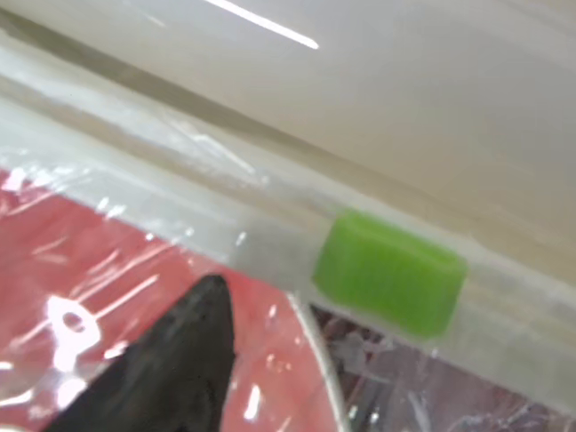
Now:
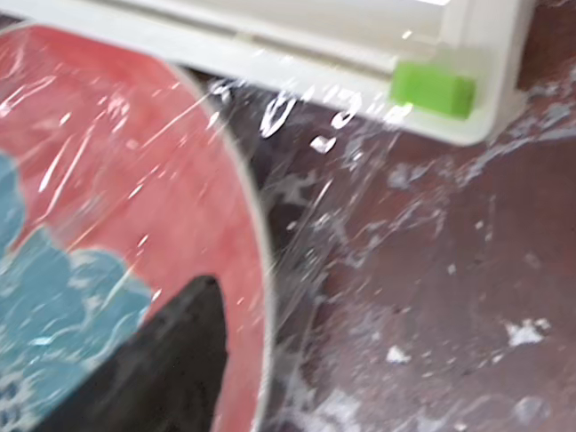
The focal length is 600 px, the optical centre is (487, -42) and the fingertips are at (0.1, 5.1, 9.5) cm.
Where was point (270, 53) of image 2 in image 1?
[551, 339]
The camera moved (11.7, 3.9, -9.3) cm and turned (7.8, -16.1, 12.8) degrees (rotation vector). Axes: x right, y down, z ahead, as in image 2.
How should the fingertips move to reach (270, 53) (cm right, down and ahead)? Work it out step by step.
In image 1: (551, 339)
Lens distortion: small
Corrected for the turn = (551, 339) rotated by (-7.8, 16.1, -12.8) degrees = (864, 463)
Disparity in x = 864 - 270 = 594 px
Pixels from centre = 864 - 487 = 377 px
Depth = (focal length * move right - pixels from centre * move ahead) / disparity = (600 * 11.7 - 377 * (-9.3)) / 594 = (7020 - (-3506.1)) / 594 = 10526.1 / 594 = 17.7 cm
Right of the camera: about -6.4 cm
Down from the camera: about 2.6 cm
From the fingertips = (right, down, depth) - fingertips = (-6.4, 2.6, 17.7) - (0.1, 5.1, 9.5) = (-6.5, -2.5, 8.2) cm
Between the fingers? no
